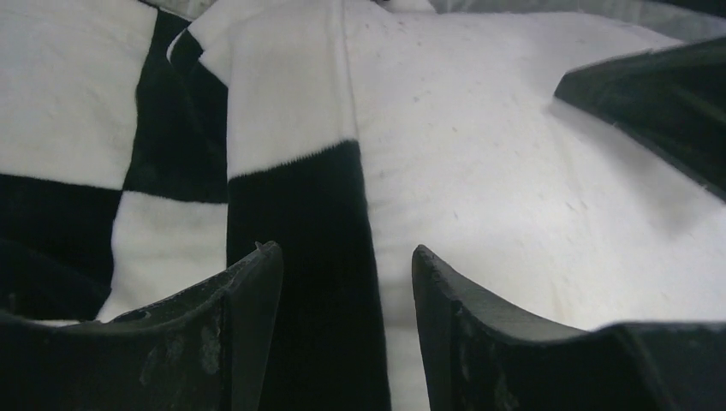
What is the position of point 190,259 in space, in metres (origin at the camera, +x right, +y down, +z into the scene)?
(-0.130, 0.039, 0.280)

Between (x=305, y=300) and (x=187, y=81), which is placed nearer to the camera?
(x=305, y=300)

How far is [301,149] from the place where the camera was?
0.184m

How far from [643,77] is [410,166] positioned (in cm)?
9.2

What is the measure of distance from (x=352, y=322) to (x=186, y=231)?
16.9 cm

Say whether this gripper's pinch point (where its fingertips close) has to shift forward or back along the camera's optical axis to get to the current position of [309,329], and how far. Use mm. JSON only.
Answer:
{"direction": "forward", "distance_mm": 26}

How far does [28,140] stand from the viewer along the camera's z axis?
253mm

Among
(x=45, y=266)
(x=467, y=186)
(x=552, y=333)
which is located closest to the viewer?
(x=552, y=333)

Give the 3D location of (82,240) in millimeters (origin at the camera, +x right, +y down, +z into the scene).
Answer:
(-193, 22, 253)

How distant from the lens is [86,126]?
263 millimetres

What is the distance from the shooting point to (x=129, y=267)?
26.6 cm

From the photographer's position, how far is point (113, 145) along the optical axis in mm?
269

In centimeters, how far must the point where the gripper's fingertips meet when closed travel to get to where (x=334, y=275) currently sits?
2.8

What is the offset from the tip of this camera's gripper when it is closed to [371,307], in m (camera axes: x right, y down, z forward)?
(0.011, 0.027, 0.016)

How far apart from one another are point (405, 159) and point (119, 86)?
231 millimetres

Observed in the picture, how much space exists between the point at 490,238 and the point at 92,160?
0.276 meters

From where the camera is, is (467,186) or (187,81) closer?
(467,186)

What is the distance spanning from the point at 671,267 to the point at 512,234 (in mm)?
80

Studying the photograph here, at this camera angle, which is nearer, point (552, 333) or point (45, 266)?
point (552, 333)

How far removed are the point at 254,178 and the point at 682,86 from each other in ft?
0.587

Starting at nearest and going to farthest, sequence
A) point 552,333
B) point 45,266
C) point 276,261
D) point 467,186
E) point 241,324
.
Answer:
point 552,333, point 241,324, point 276,261, point 467,186, point 45,266

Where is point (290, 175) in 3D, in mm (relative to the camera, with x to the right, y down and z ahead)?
(-36, -16, 185)

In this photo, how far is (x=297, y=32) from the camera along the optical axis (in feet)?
0.641

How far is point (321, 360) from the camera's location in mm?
172

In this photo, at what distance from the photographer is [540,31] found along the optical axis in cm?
19.0

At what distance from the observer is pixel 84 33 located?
259mm

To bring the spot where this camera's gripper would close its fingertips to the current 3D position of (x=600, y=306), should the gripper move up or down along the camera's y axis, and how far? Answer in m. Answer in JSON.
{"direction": "down", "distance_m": 0.026}
